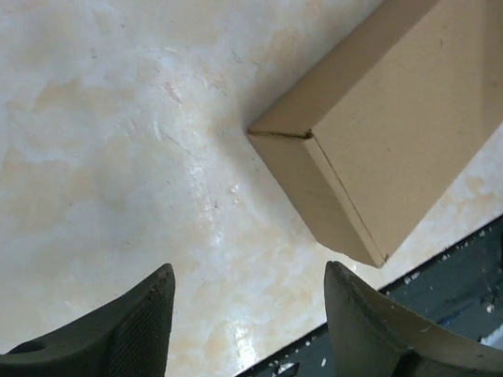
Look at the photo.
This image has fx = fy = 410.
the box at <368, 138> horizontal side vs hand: right
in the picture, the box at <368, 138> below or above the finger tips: above
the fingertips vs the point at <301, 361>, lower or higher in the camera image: higher
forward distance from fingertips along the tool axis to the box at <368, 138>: 7cm
